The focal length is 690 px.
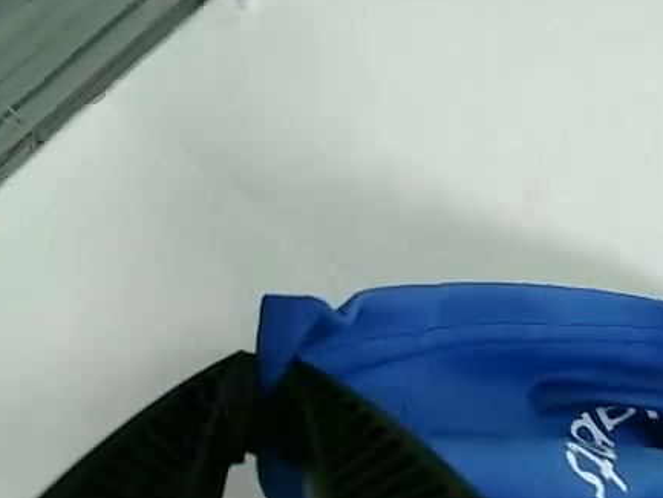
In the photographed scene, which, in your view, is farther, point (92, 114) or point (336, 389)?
point (92, 114)

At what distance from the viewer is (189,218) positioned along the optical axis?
36.8 cm

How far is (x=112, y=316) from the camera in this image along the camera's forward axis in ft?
1.145

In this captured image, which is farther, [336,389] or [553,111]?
[553,111]

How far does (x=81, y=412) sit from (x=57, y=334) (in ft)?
0.149

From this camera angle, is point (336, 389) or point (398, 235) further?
point (398, 235)

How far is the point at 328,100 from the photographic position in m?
0.389

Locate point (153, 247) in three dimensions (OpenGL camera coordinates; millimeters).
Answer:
(-94, 1, -364)

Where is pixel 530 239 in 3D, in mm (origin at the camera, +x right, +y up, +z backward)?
(95, 4, -336)

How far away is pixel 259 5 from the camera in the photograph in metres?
0.427

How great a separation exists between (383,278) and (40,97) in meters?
0.244

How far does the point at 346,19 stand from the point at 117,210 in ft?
0.568

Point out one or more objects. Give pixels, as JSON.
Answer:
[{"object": "blue shirt", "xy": [548, 397]}]

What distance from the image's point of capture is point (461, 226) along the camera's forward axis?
34.4 cm

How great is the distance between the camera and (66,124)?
409mm

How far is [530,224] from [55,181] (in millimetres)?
260

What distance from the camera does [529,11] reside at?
1.294 feet

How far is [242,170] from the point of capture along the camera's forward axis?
377mm
